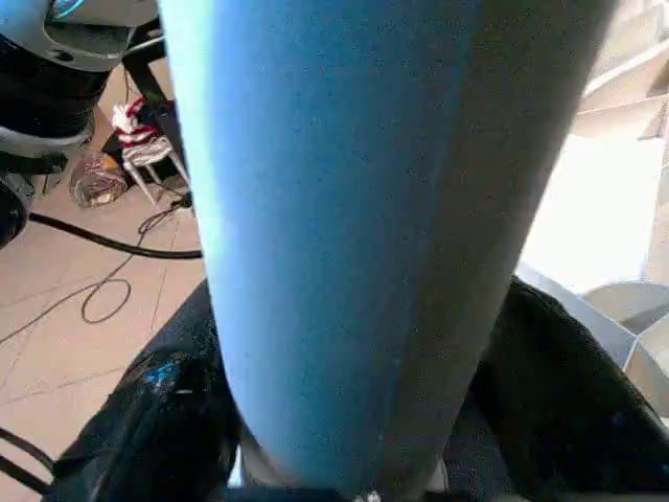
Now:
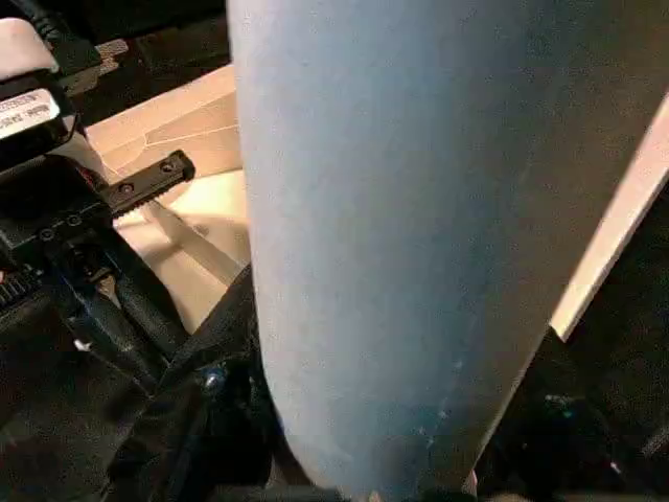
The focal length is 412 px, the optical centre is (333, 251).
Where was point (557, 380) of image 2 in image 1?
on the gripper
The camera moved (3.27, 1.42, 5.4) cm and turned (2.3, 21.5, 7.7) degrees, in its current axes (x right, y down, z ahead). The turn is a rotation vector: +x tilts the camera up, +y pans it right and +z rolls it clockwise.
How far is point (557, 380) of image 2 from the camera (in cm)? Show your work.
Match in image 1: it moves with the camera, so can't triangulate
Depth by eye ≈ 7.0 cm
